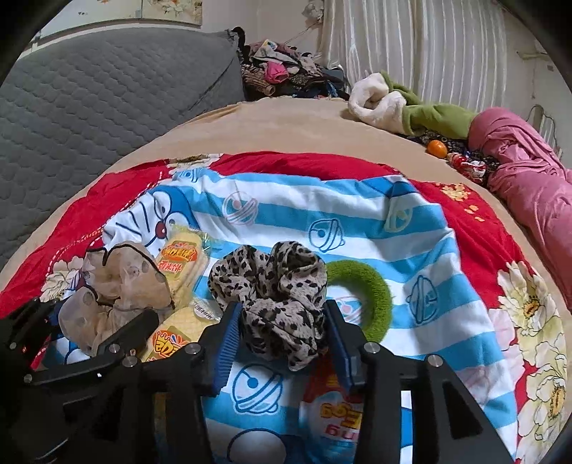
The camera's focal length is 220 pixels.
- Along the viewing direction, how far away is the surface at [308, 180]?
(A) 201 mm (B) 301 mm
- A
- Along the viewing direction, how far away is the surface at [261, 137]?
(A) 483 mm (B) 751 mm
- A
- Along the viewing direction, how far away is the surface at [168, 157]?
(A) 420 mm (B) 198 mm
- A
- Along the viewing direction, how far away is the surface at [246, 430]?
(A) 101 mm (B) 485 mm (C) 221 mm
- A
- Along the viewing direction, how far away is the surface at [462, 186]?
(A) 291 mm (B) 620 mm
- A
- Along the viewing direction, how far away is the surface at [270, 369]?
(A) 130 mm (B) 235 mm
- A
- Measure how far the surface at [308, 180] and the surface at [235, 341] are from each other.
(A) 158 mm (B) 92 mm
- A
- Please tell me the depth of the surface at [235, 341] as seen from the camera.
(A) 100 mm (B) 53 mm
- A
